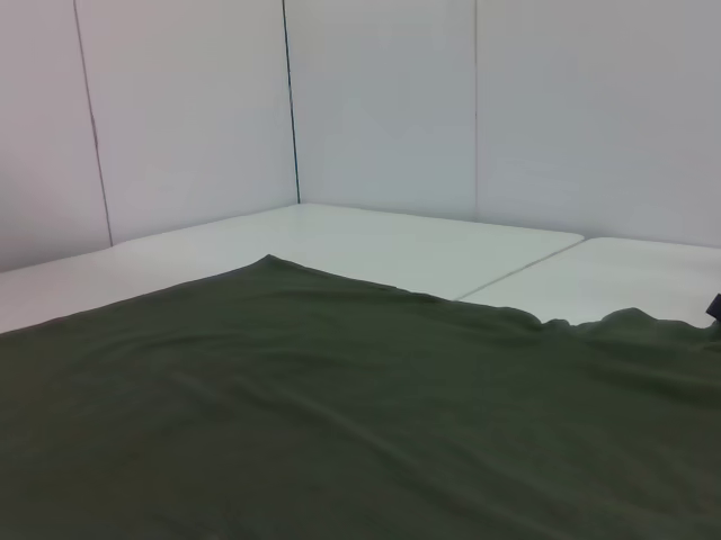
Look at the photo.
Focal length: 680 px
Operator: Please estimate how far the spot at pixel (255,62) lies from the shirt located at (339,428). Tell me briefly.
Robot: The distance is about 87.2 cm.
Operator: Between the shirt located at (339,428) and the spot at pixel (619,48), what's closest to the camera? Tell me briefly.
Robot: Should be the shirt located at (339,428).
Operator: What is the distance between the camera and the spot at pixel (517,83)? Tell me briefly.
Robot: 97.9 cm from the camera.
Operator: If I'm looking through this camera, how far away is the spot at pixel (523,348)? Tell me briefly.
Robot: Close to 57.2 cm.
